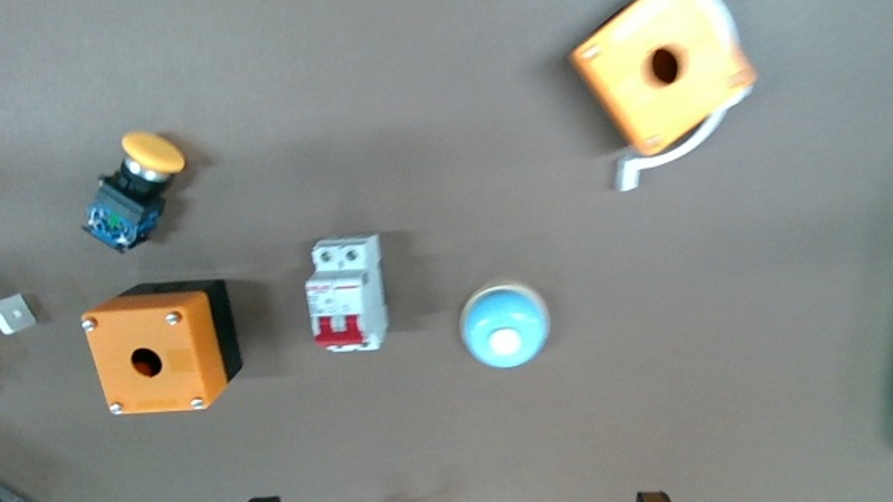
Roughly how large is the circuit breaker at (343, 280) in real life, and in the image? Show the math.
Physical size ≈ 7.5 cm
Opposite edges: (339, 239), (351, 348)
Size in pixels = √((351 − 339)² + (348 − 239)²) = 110 px
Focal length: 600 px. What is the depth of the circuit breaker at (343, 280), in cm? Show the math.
Distance from the camera = focal length × physical size ÷ size in pixels = 600 × 7.5 ÷ 110 = 40.9 cm
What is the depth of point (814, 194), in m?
0.43
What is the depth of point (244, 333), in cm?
47.0
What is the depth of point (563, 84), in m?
0.41
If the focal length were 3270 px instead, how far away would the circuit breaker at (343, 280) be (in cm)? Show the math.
Distance from the camera = focal length × physical size ÷ size in pixels = 3270 × 7.5 ÷ 110 = 223.0 cm
